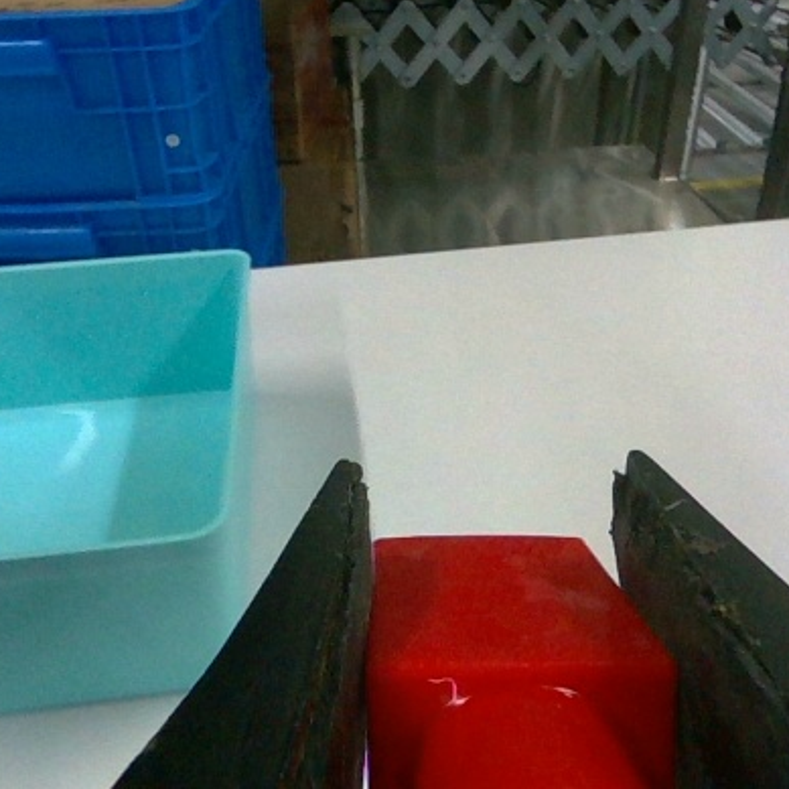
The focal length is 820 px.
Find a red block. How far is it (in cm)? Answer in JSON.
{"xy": [518, 656], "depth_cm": 7.8}
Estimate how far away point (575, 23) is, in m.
1.627
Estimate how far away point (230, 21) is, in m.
0.792
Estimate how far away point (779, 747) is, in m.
0.061
